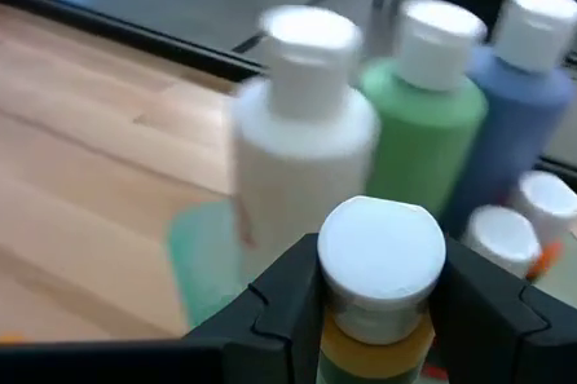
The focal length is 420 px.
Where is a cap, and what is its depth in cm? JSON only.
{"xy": [441, 30], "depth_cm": 13.5}
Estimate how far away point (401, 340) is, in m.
0.094
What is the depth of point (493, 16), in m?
2.391
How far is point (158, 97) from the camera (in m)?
0.369
